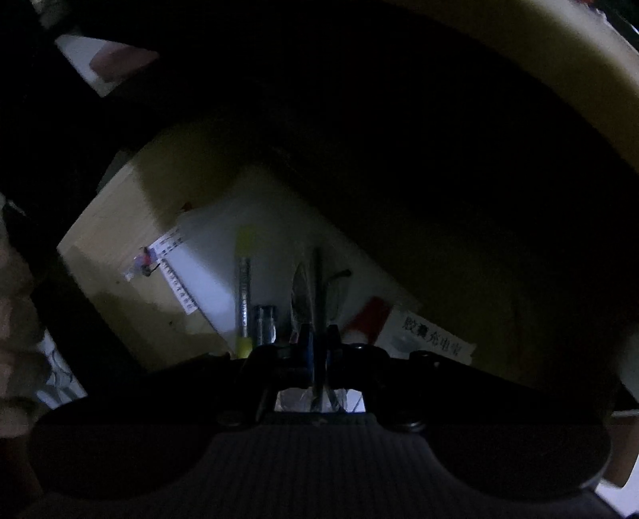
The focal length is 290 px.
<question>From the camera, how far is the point at [469, 463]?
[A] 3.9 centimetres
[B] 1.1 centimetres
[C] 2.6 centimetres
[D] 1.7 centimetres</question>
<answer>[A] 3.9 centimetres</answer>
<question>Along the viewing direction, how far away is the point at [459, 435]?
[A] 4.7 centimetres
[B] 1.2 centimetres
[C] 2.4 centimetres
[D] 9.2 centimetres</question>
<answer>[A] 4.7 centimetres</answer>
<question>If I'm looking through this camera, how far away is the point at [350, 482]?
[A] 3.8 centimetres
[B] 31.8 centimetres
[C] 15.7 centimetres
[D] 7.7 centimetres</question>
<answer>[A] 3.8 centimetres</answer>
<question>Report the depth value at the point at [419, 462].
[A] 13.1 centimetres
[B] 4.2 centimetres
[C] 7.4 centimetres</question>
<answer>[B] 4.2 centimetres</answer>
<question>Please verify whether the lens is less than 7 centimetres from the point at [357, 479].
[A] Yes
[B] No</question>
<answer>[A] Yes</answer>
<question>how about the point at [266, 505], is it farther than 8 centimetres from the camera
[A] Yes
[B] No</question>
<answer>[B] No</answer>
<question>Estimate, in the real 3D scene, the distance from the point at [357, 479] to the point at [459, 435].
[A] 2.3 centimetres
[B] 4.7 centimetres</question>
<answer>[A] 2.3 centimetres</answer>
